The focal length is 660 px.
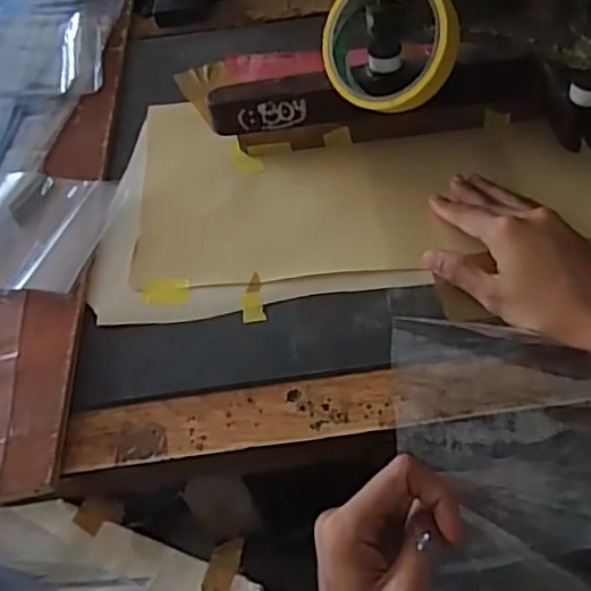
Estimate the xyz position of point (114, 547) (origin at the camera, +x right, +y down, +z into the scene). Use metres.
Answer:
(-0.297, 0.409, 1.210)

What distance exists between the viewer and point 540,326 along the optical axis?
34.4 cm

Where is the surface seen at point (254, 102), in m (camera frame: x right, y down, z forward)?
(-0.029, -0.136, 0.452)

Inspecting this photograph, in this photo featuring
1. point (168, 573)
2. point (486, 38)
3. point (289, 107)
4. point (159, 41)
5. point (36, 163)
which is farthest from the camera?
point (168, 573)

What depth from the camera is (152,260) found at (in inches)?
17.27

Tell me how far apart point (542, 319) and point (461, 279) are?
2.23 inches

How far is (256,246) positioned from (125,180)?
0.128 metres

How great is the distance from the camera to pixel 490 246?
0.373 meters

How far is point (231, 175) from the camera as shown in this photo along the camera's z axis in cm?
48.2

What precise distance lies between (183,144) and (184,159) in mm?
17

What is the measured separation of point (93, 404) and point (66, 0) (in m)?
0.442

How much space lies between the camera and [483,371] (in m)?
0.361

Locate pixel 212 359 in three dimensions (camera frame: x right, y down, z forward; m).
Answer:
(-0.047, 0.034, 0.397)

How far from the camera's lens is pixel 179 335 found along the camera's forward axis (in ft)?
1.336

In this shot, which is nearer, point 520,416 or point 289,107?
point 520,416

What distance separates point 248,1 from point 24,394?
0.459 meters

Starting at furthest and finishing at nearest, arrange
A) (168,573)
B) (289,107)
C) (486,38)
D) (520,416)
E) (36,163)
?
(168,573)
(36,163)
(289,107)
(486,38)
(520,416)

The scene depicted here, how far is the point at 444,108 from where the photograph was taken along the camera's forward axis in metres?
0.474

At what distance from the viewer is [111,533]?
1223 mm

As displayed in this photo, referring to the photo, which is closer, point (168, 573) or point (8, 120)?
point (8, 120)

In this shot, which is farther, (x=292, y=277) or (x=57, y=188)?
(x=57, y=188)

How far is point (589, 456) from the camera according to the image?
33.3cm

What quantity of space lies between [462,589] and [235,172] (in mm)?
305
